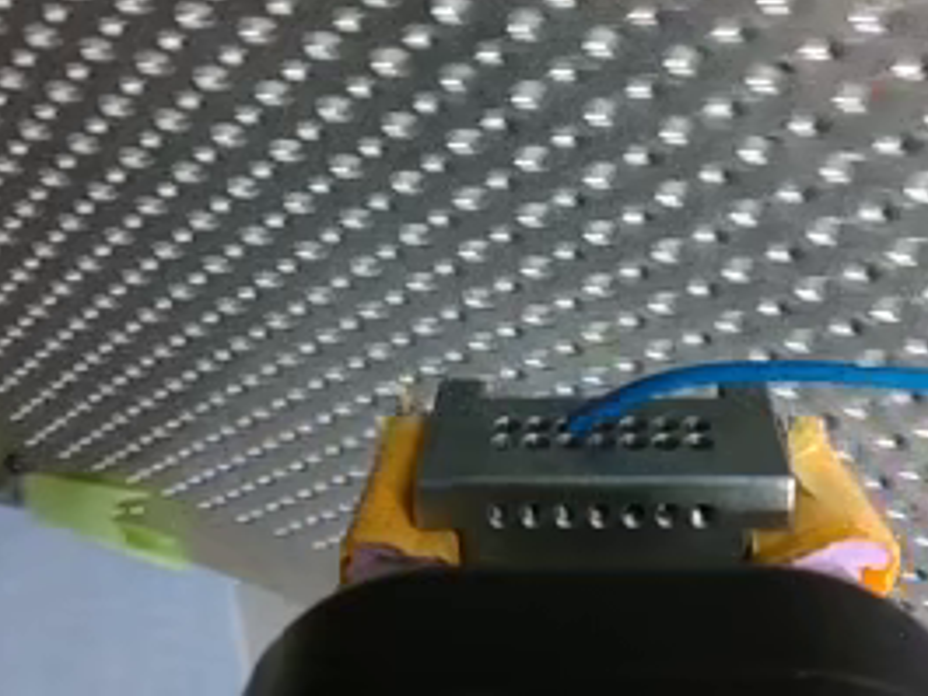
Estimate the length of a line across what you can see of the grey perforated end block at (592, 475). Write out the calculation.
Physical size: about 4.0 cm
Endpoints: (422, 471), (793, 481)
Size in pixels = sqrt((793 - 422)^2 + (481 - 471)^2) = 371 px
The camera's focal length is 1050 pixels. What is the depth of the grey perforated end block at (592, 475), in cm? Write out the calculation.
Distance from the camera = focal length * physical size / size in pixels = 1050 * 4.0 / 371 = 11.3 cm
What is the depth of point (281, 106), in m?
0.304
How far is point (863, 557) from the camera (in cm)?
11.6
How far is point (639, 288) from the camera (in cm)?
30.3
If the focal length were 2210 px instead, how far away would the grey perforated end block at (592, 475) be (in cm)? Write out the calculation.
Distance from the camera = focal length * physical size / size in pixels = 2210 * 4.0 / 371 = 23.8 cm
